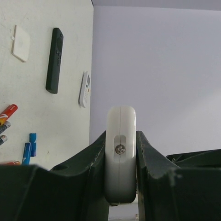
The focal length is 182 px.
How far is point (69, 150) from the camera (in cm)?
55.4
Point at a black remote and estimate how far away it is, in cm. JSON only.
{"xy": [55, 59], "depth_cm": 39.9}
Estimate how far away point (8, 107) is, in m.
0.26
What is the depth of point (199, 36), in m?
0.88
